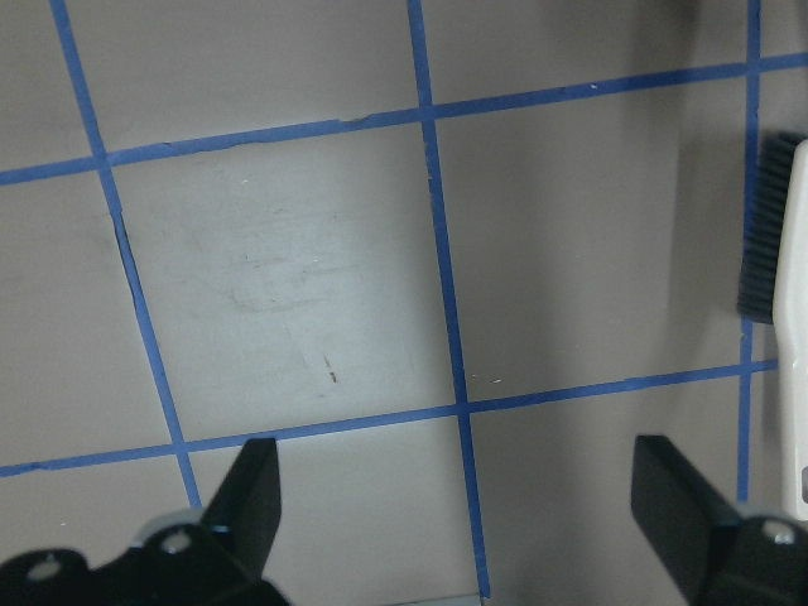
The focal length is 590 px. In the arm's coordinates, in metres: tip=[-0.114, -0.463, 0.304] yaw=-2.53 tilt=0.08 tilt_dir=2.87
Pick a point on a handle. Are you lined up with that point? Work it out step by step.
Handle: at (789, 314)
Going straight down, the gripper lands at: (416, 245)
Offset right in the picture ≈ 0.266 m
Offset up in the picture ≈ -0.049 m
Picture right, in the arm's axes = (cos(yaw), sin(yaw)) = (cos(-2.53), sin(-2.53)) = (-0.819, -0.574)
Picture up, in the arm's axes = (-sin(yaw), cos(yaw)) = (0.574, -0.819)
Move = offset right · picture right + offset up · picture up = 0.266 · (-0.819, -0.574) + (-0.049) · (0.574, -0.819) = (-0.246, -0.113) m
Goal = tip + move = (-0.114, -0.463) + (-0.246, -0.113) = (-0.360, -0.576) m
Distance to move = √((-0.246)² + (-0.113)²) = 0.271 m
Lined up (within 0.02 m)? 0.271 ≥ 0.02, so no
